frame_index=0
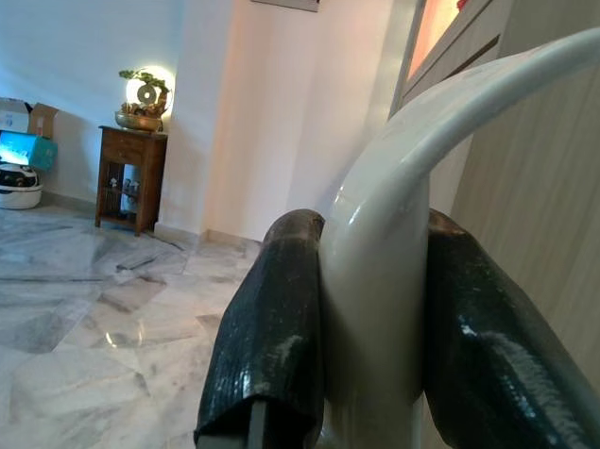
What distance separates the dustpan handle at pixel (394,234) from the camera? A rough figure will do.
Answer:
Approximately 2 inches
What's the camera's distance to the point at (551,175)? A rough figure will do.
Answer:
Approximately 24 inches
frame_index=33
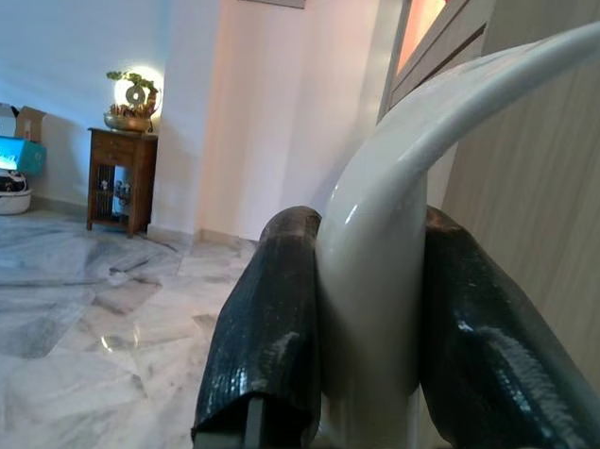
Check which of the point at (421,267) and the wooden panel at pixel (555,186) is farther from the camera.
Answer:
The wooden panel at pixel (555,186)
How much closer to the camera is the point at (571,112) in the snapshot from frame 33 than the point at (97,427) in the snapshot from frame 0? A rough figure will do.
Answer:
20 inches
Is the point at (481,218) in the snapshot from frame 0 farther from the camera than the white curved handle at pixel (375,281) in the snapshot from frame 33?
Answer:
Yes
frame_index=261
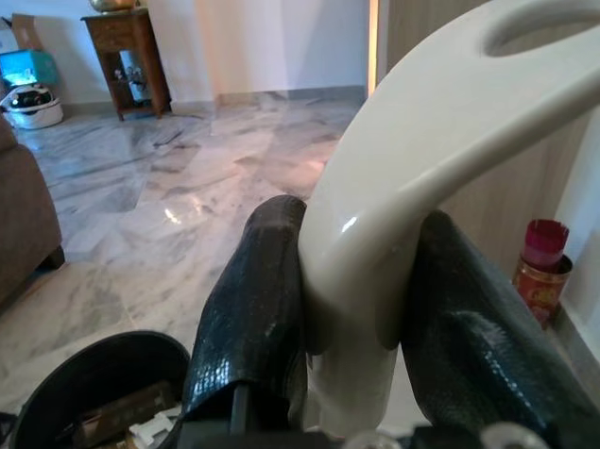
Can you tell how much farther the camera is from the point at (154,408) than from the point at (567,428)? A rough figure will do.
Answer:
Approximately 28 inches
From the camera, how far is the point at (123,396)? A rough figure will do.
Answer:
Approximately 32 inches
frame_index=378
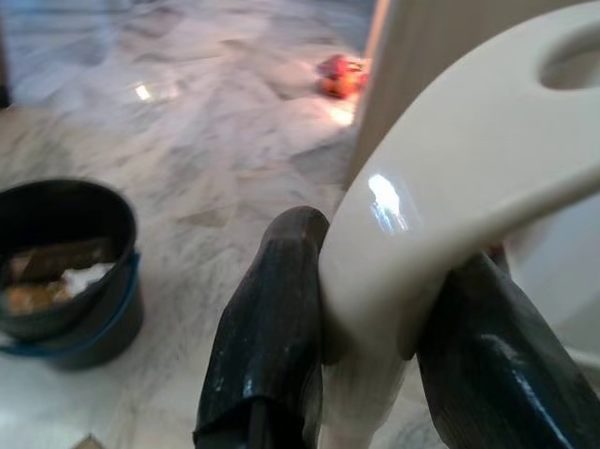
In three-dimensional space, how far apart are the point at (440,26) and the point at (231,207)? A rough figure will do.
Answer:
Approximately 27 inches
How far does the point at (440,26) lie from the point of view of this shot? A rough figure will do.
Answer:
Approximately 33 inches
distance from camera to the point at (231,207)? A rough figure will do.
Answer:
Approximately 43 inches
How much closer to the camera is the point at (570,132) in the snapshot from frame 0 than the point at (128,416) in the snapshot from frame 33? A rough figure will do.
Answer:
23 inches
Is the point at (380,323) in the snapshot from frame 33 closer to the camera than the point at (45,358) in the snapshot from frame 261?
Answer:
Yes
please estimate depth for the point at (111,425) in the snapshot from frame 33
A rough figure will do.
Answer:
Approximately 44 inches
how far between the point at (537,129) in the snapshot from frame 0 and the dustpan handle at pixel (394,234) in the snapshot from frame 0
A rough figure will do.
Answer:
Approximately 26 inches
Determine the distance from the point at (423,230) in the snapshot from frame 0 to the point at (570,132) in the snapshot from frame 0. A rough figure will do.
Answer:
Approximately 27 inches
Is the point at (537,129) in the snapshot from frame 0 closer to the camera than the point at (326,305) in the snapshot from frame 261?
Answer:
No
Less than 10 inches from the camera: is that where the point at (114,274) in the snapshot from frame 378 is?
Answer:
No
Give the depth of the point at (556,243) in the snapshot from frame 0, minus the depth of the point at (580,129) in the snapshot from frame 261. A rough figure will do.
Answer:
-10 inches
